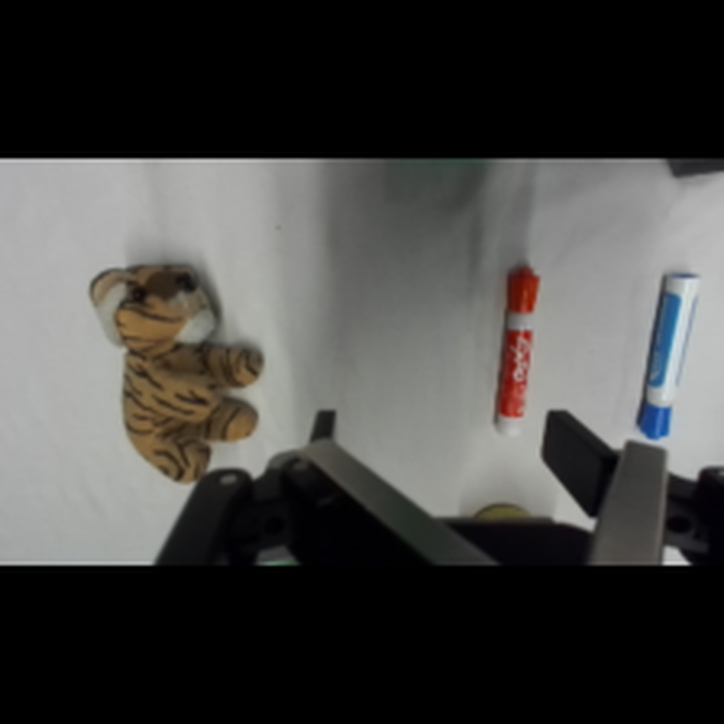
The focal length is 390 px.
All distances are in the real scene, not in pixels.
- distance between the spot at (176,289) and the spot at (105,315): 4.3cm
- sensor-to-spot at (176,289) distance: 24.1cm
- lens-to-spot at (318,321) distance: 28.8cm
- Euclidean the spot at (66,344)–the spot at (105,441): 8.3cm
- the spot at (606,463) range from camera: 11.3cm
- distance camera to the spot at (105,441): 31.8cm
